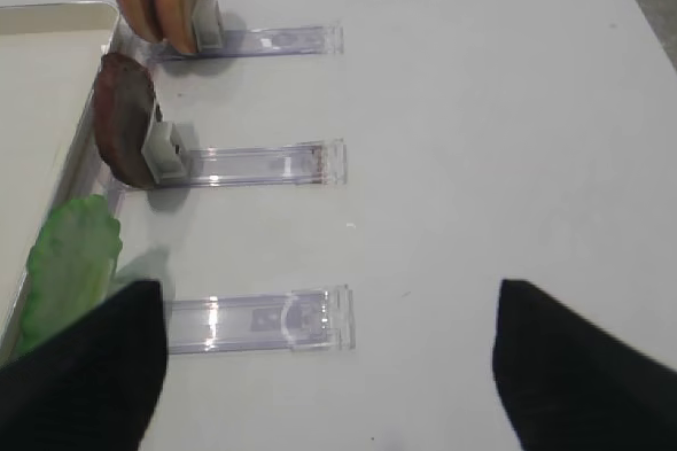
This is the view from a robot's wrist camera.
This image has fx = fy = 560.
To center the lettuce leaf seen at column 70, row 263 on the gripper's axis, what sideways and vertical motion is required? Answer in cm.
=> left 13.1 cm, down 6.7 cm
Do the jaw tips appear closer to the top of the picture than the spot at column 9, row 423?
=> yes
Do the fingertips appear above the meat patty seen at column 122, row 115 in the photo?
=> no
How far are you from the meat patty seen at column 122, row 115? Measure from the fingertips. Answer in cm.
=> 27.6 cm
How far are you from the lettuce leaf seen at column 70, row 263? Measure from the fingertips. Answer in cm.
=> 21.0 cm
